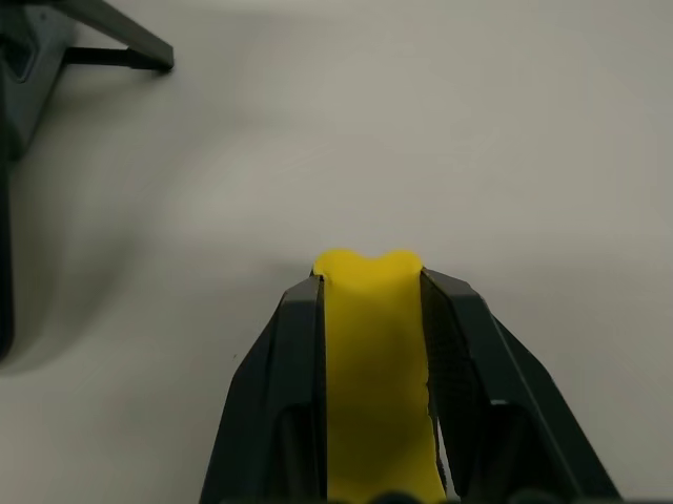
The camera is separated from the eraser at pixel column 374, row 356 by 92 mm.
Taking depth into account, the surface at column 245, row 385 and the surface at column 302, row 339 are 12 mm apart.
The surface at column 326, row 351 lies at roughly 90 mm from the camera.
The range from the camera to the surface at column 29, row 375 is 116 mm.
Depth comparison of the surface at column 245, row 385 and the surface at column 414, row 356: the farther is the surface at column 414, row 356.
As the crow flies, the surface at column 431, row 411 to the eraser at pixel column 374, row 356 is 16 mm.
